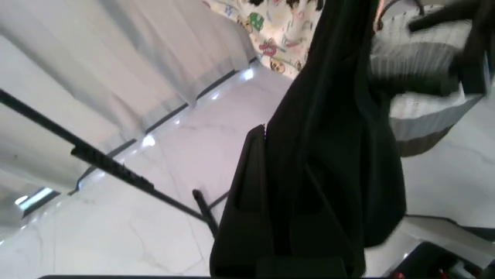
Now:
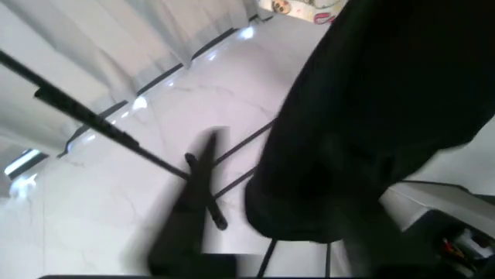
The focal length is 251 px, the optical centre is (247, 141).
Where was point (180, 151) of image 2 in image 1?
[188, 188]
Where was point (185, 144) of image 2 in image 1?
[193, 181]
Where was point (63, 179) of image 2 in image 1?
[74, 216]
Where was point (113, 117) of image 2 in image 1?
[122, 154]
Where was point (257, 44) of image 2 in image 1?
[257, 84]
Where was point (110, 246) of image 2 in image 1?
out of view
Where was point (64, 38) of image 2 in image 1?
[82, 86]
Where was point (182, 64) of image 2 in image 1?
[188, 104]
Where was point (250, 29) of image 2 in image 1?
[251, 70]
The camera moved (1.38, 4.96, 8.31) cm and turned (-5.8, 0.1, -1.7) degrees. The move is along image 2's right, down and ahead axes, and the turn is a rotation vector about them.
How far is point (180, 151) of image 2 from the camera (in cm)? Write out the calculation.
Match in image 1: (188, 188)
Lens distortion: small
Without the rotation = (188, 188) rotated by (5.8, -0.1, 1.7) degrees = (187, 160)
Parallax in y = 160 - 151 = 9 px, too small to triangulate
Estimated depth ~ 127.2 cm
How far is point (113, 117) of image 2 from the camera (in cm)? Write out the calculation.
Match in image 1: (122, 154)
Lens distortion: small
Without the rotation = (122, 154) rotated by (5.8, -0.1, 1.7) degrees = (121, 125)
Parallax in x = 121 - 113 = 8 px, too small to triangulate
Estimated depth ~ 152.1 cm
